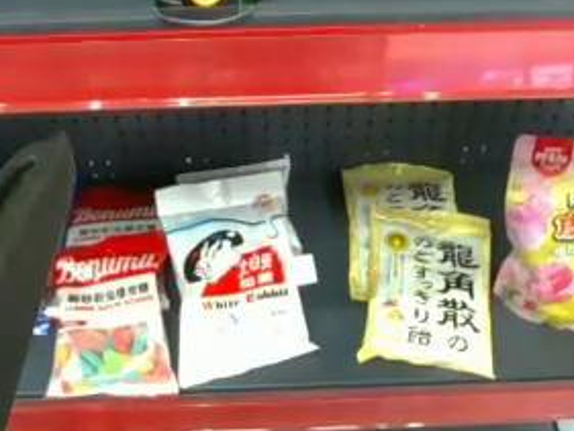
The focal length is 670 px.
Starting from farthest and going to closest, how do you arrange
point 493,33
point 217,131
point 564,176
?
1. point 217,131
2. point 564,176
3. point 493,33

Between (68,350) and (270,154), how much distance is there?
32.9 cm

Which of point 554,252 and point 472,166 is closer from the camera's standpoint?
point 554,252

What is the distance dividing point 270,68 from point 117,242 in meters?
0.439

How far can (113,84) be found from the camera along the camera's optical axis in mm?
351

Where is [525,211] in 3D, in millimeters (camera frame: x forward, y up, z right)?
(650, 4, 229)

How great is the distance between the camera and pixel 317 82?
355 mm

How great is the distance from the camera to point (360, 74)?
355 millimetres

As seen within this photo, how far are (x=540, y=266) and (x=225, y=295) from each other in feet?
1.042

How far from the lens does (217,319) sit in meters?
0.694

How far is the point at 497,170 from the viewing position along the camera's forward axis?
870 millimetres

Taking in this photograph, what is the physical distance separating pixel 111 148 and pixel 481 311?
1.540ft

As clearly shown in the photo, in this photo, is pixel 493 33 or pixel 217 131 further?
pixel 217 131

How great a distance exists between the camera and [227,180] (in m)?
0.758

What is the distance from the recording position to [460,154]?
856mm

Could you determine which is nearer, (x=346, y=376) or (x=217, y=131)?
(x=346, y=376)

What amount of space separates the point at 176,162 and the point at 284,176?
0.139 meters

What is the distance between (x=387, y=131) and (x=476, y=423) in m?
0.347

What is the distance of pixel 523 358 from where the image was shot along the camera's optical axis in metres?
0.700

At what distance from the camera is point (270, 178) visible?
2.510 ft

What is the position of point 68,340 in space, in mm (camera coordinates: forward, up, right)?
(690, -127, -224)

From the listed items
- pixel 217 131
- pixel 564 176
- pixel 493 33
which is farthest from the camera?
pixel 217 131

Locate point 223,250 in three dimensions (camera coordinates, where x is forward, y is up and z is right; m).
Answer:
(0.723, -0.037, -0.068)
